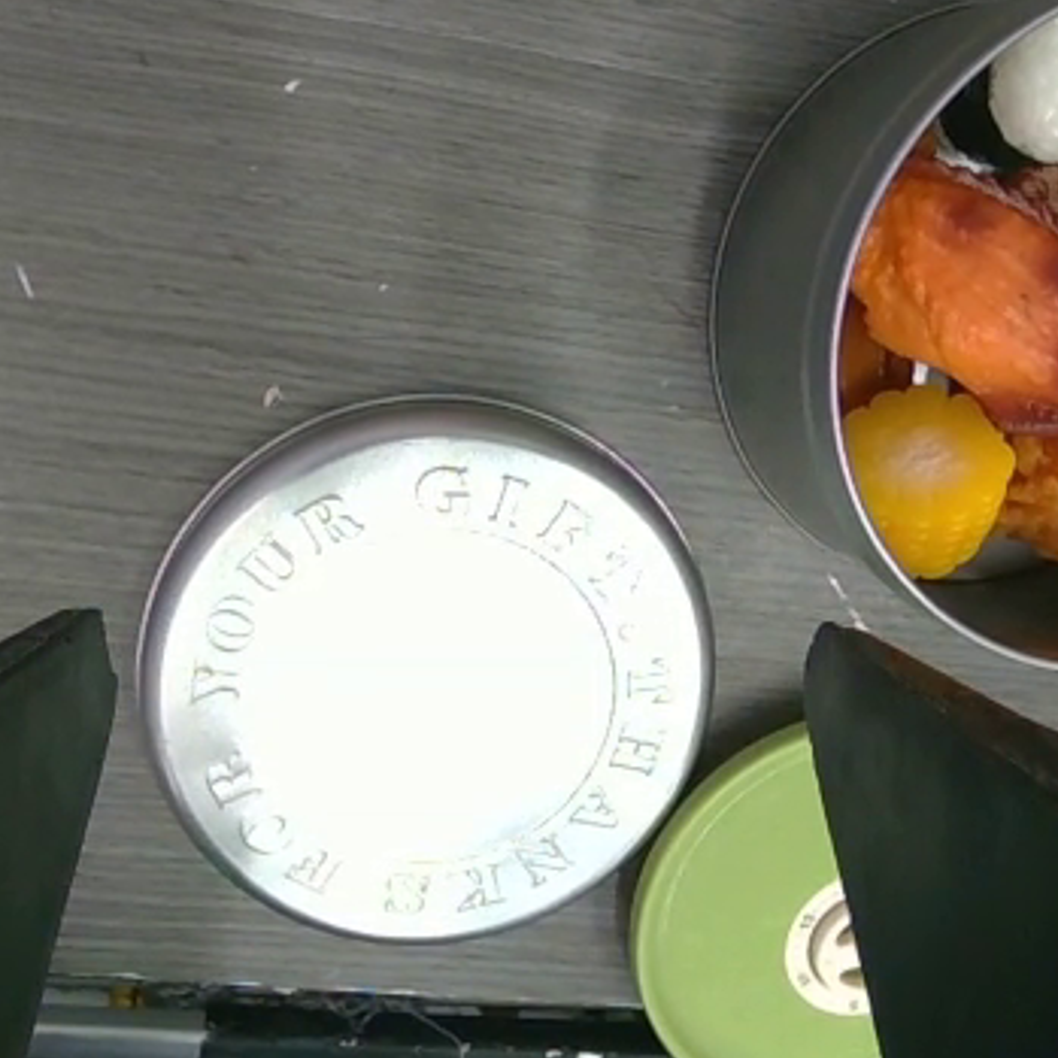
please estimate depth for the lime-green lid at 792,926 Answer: 30.4 centimeters
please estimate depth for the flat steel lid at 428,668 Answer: 26.7 centimeters
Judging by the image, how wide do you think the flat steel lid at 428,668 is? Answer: 13.1 centimeters
